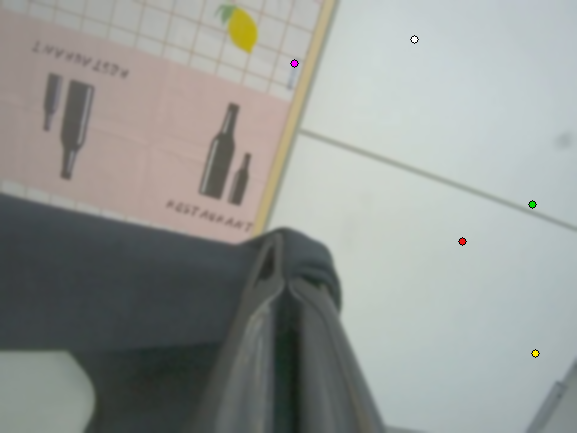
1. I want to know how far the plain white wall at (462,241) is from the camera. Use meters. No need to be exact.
Roughly 0.77 m
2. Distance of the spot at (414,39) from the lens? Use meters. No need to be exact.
Roughly 0.63 m
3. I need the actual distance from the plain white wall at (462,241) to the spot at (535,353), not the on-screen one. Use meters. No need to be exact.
Roughly 0.48 m
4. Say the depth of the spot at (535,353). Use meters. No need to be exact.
Roughly 0.90 m
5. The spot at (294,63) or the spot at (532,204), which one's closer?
The spot at (294,63)
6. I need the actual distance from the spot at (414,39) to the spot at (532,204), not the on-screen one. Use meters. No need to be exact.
Roughly 0.51 m
